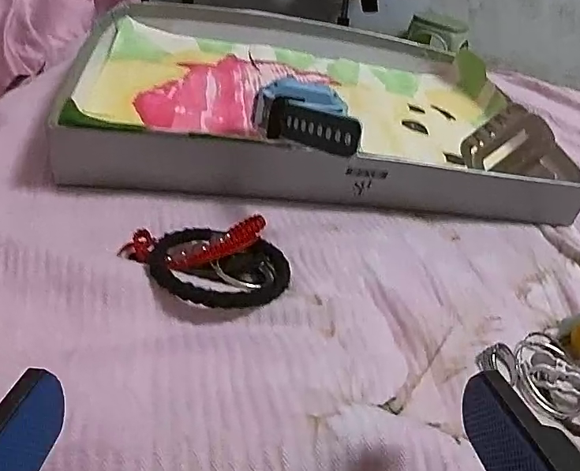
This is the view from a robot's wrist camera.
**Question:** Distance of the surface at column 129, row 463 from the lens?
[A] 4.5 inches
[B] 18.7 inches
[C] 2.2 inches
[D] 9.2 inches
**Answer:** A

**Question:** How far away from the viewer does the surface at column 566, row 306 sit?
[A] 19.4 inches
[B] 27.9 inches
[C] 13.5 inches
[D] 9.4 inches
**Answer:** D

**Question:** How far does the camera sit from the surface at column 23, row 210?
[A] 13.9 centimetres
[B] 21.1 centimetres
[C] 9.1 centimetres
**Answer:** B

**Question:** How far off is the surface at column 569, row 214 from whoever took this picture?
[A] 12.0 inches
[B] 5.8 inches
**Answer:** A

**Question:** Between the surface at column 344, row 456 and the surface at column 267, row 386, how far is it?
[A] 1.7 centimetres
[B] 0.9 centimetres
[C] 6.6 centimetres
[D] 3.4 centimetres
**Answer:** D

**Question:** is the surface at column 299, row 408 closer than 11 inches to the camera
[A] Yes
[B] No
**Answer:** A

